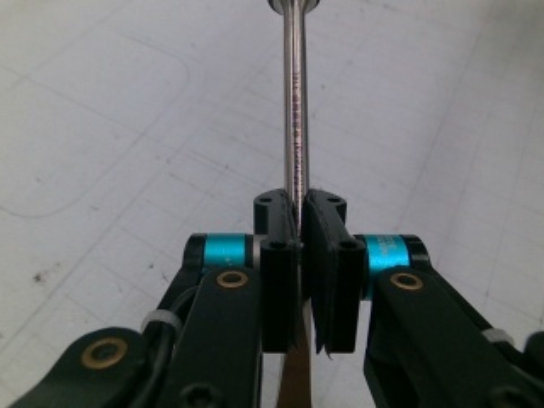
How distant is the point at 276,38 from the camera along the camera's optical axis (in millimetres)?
266

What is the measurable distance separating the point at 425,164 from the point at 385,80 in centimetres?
6.9

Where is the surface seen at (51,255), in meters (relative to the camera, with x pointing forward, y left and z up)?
(0.175, 0.107, -0.025)

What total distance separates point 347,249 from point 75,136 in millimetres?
197

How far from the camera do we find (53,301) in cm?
16.4

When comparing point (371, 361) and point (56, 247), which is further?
point (56, 247)

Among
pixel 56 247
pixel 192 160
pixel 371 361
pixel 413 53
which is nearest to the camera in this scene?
pixel 371 361

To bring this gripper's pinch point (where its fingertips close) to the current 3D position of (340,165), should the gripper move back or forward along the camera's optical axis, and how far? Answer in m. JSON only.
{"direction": "forward", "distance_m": 0.095}

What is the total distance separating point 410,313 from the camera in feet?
0.205

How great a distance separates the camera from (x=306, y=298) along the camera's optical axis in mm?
94

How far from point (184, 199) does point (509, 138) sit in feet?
0.636

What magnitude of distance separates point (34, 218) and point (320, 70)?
0.636 feet

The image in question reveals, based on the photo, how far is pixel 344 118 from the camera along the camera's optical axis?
0.228 meters

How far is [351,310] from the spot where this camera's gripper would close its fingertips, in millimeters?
40

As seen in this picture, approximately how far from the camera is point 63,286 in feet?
0.550

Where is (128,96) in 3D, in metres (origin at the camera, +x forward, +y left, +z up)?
(0.232, 0.092, 0.069)

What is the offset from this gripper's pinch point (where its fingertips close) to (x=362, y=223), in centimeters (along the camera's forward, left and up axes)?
(7.7, -4.0, -0.3)

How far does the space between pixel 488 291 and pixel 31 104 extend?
0.278 m

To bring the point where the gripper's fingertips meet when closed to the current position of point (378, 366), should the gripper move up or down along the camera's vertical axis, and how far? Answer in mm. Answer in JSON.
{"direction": "down", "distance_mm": 25}

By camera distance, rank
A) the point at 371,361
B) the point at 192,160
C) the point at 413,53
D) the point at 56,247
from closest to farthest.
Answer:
1. the point at 371,361
2. the point at 56,247
3. the point at 192,160
4. the point at 413,53

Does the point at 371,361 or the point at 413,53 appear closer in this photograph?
the point at 371,361

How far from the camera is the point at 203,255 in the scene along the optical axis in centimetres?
8.2

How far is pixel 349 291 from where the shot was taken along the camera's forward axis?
0.078m

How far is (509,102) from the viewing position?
239mm

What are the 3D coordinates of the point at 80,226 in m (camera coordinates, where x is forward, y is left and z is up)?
(0.184, 0.097, -0.012)

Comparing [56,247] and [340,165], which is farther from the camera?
[340,165]

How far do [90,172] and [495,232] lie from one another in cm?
21.7
